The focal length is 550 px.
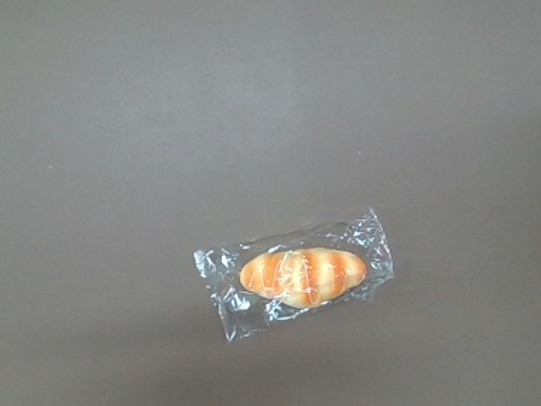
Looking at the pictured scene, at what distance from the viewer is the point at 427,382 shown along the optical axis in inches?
24.21

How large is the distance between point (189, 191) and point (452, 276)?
306 mm

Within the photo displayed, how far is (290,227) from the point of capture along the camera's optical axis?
1.988 feet

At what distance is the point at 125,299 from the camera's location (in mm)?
591

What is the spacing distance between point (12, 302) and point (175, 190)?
221mm

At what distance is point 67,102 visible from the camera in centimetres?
59.0

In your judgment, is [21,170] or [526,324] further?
[526,324]

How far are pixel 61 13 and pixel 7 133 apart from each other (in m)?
0.142

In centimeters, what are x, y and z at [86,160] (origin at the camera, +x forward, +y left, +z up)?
(59.1, 20.1, 4.6)

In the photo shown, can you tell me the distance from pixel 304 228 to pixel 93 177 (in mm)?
237

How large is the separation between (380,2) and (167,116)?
26.1 centimetres

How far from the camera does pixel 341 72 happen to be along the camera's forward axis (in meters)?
0.613

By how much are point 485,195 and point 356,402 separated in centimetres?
27.0

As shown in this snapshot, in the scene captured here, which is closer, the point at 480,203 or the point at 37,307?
the point at 37,307

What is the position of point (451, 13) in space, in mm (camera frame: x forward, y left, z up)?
(622, -194, 203)

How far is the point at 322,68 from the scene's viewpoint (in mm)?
611

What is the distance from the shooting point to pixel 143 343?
59.2 cm

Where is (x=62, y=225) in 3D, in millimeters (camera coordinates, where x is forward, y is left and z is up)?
(588, 229, -25)

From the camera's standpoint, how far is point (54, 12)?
1.934 feet

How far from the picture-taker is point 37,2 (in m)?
0.588
